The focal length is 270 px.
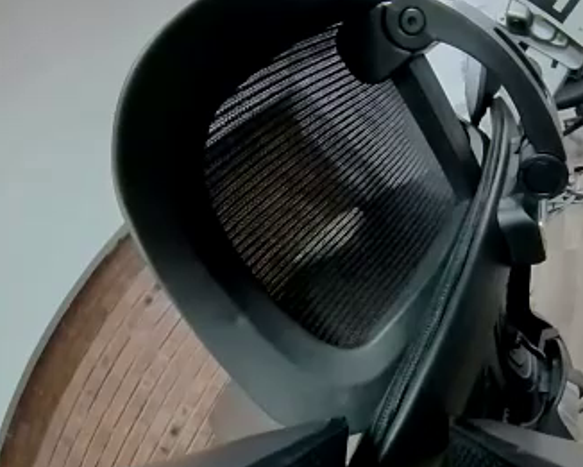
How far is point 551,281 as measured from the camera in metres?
0.857

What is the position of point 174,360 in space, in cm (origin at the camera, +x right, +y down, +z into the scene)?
(-51.6, 49.7, 109.4)

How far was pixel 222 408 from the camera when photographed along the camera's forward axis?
1051mm

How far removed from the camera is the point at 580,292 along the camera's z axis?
0.695 m

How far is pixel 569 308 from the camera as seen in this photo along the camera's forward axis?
700mm

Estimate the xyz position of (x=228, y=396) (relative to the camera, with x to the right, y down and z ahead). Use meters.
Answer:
(-0.311, 0.668, 1.078)

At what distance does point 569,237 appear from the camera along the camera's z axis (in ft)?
2.986

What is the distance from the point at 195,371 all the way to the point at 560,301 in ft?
5.426

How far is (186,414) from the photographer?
104.2cm

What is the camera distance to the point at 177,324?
113.9 cm

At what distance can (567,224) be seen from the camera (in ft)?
3.165

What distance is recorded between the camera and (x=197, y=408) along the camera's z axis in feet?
3.490

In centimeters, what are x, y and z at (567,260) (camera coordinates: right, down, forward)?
(130.4, 7.7, 84.6)
